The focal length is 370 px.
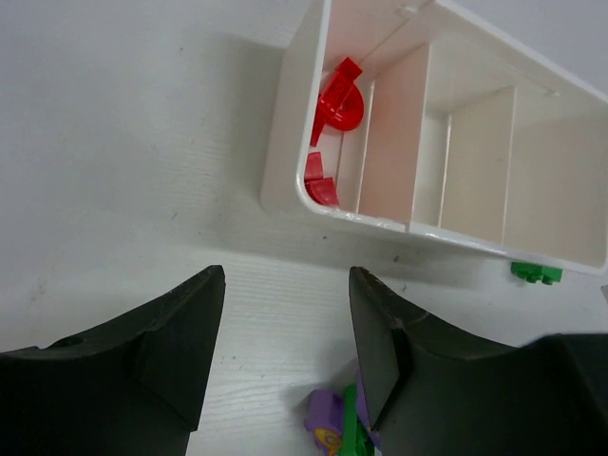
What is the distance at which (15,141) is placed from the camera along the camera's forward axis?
7.91 inches

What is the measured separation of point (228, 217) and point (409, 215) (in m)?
0.118

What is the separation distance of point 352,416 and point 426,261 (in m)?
0.143

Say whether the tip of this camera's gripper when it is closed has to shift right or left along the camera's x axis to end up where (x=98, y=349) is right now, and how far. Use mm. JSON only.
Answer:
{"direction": "left", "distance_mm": 32}

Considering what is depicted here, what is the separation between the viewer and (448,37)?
23.8 centimetres

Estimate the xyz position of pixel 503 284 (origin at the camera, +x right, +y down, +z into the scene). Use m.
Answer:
(0.198, 0.051, 0.370)

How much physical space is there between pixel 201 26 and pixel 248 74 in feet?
0.138

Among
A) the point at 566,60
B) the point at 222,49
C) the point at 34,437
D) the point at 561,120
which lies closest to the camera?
the point at 34,437

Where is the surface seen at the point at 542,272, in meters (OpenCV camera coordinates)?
(0.224, 0.037, 0.348)

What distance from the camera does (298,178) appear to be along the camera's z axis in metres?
0.172

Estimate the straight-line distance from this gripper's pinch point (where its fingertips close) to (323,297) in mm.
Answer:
136

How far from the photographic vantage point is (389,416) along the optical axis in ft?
0.293

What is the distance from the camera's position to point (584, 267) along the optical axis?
26.4 cm

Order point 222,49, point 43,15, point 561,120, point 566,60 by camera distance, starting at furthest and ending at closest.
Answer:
point 566,60 → point 561,120 → point 222,49 → point 43,15

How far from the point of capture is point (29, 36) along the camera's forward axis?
20.5 centimetres

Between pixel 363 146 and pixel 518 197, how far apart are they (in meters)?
0.165

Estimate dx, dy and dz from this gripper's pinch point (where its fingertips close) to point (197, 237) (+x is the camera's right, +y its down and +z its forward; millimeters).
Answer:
(-65, -13, 92)

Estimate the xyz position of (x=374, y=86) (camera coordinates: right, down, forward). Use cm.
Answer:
(5.5, -11.7, 29.5)

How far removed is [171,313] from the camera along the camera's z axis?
9.4 cm

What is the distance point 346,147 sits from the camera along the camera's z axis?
28.8 centimetres

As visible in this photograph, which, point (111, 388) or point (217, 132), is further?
point (217, 132)

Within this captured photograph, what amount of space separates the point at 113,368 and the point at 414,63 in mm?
259

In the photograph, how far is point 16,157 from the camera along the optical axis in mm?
201

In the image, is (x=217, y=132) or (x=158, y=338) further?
(x=217, y=132)

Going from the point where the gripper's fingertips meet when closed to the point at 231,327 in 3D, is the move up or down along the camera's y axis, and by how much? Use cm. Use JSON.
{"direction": "down", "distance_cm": 4.7}

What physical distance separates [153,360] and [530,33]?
49.1 cm
